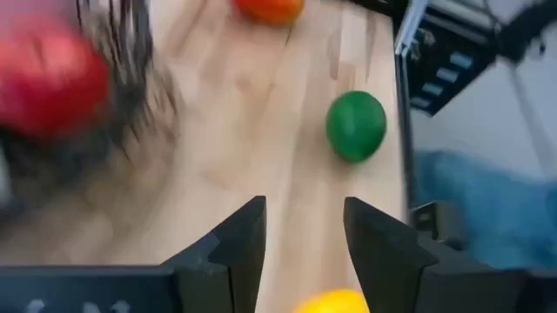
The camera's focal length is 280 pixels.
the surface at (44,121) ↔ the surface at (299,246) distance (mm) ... 224
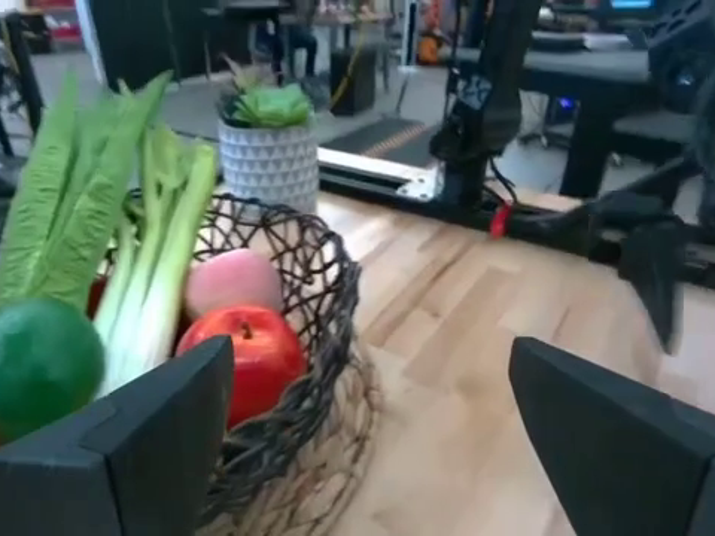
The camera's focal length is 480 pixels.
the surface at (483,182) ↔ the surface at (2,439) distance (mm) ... 574
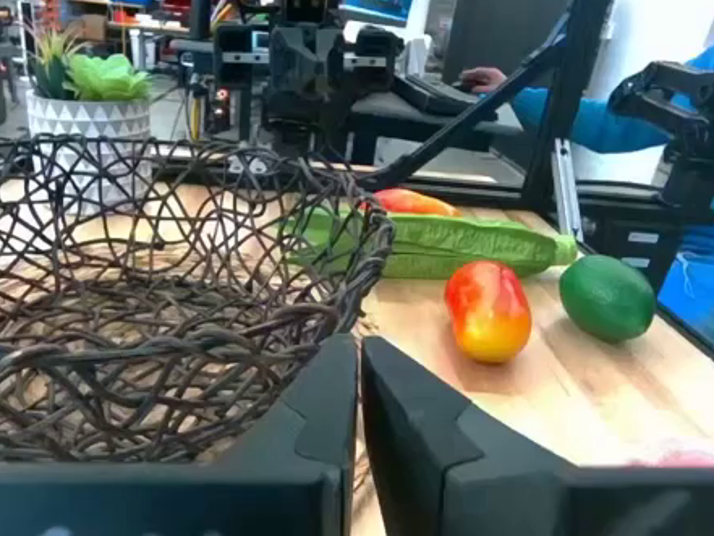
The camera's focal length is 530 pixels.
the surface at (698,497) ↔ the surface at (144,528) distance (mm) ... 37
